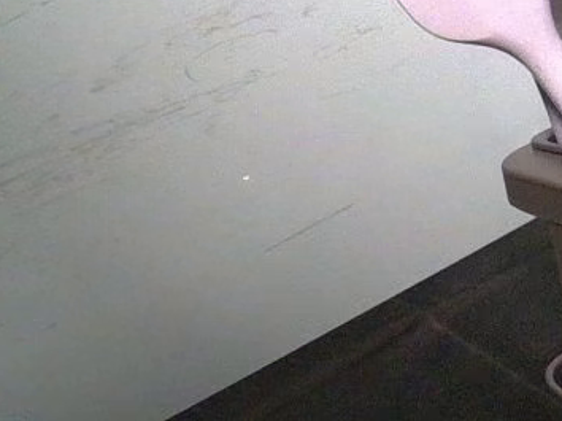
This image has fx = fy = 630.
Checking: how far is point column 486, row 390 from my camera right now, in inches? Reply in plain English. It's 13.5 in away.
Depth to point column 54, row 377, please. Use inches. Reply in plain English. Estimated at 26.6 in.
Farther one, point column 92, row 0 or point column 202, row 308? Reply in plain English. Farther: point column 202, row 308
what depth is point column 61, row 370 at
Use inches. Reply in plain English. Looks like 26.6 in.
